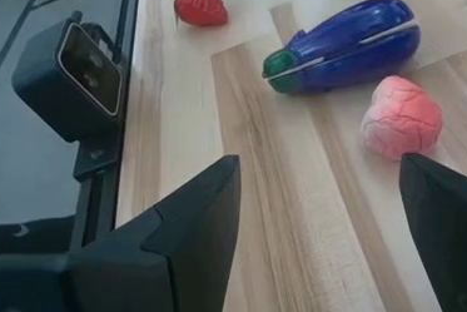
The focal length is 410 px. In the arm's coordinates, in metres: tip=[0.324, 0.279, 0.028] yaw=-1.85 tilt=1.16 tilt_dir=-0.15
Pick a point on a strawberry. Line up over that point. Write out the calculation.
Strawberry: at (199, 8)
Where the gripper would land: (352, 243)
Error right in the image ≈ -0.077 m
Error up in the image ≈ 0.160 m
Image right, in the arm's axes = (cos(yaw), sin(yaw)) = (cos(-1.85), sin(-1.85)) = (-0.276, -0.961)
Image up, in the arm's axes = (-sin(yaw), cos(yaw)) = (0.961, -0.276)
Move = error right · image right + error up · image up = -0.077 · (-0.276, -0.961) + 0.160 · (0.961, -0.276) = (0.175, 0.030) m
Target = tip + move = (0.324, 0.279) + (0.175, 0.030) = (0.499, 0.309) m
Distance to move = √(0.175² + 0.030²) = 0.178 m
Already lined up (within 0.02 m)? 0.178 ≥ 0.02, so no
